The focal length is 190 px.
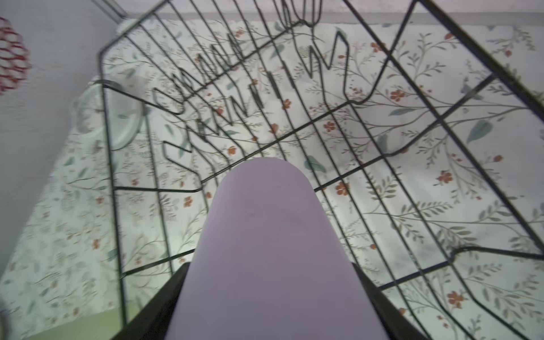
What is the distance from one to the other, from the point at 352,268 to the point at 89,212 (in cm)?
49.3

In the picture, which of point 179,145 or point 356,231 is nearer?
point 356,231

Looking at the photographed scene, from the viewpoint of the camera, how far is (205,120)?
0.332 m

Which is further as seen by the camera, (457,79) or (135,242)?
(135,242)

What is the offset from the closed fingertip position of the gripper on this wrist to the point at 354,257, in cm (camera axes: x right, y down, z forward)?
(9.8, 4.9, 12.5)

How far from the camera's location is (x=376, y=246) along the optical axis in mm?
214

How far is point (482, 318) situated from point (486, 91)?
0.222m

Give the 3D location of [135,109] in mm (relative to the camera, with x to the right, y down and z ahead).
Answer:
(-267, -103, 375)

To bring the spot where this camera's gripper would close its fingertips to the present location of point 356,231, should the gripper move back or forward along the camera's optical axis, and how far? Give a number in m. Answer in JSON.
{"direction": "forward", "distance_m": 0.130}

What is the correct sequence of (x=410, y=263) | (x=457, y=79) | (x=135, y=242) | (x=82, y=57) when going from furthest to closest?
(x=82, y=57) → (x=135, y=242) → (x=457, y=79) → (x=410, y=263)

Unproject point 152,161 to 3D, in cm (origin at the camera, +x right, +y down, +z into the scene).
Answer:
(-21.3, -0.7, 34.3)

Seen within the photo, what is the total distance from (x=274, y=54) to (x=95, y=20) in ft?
1.752

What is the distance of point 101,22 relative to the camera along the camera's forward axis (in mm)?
510

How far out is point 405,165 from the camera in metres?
0.225

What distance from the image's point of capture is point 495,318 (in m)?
0.176

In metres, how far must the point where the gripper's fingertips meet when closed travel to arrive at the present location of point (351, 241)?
0.165

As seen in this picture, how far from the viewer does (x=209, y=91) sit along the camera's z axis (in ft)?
1.124

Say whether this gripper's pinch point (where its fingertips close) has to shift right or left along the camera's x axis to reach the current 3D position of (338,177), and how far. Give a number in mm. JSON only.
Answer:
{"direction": "right", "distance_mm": 88}

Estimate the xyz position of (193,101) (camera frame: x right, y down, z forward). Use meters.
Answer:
(-0.143, -0.112, 0.352)

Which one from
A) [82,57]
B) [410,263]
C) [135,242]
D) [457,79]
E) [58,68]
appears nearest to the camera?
[410,263]

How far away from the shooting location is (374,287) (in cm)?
7.5

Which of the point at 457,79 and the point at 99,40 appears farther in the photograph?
the point at 99,40

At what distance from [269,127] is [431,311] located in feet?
0.879

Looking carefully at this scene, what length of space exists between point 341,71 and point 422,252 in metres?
0.233

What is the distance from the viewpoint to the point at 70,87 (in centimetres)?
48.8

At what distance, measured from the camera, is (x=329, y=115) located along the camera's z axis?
264mm

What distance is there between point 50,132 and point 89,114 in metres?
0.225
